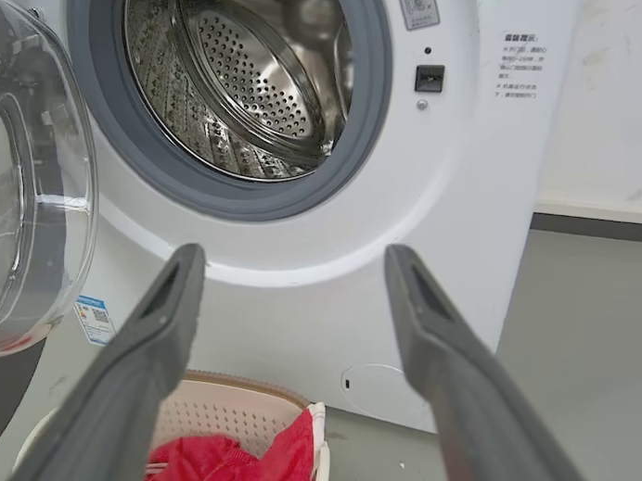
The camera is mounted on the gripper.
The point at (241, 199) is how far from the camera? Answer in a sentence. The point at (241, 199) has a depth from the camera of 52cm.
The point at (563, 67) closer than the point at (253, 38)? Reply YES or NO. YES
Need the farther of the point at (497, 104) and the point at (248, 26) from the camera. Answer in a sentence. Given the point at (497, 104) and the point at (248, 26), the farther one from the lens is the point at (248, 26).
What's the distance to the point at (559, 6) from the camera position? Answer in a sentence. The picture puts the point at (559, 6) at a depth of 32cm.
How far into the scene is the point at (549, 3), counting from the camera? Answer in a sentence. The point at (549, 3) has a depth from the camera of 32cm.
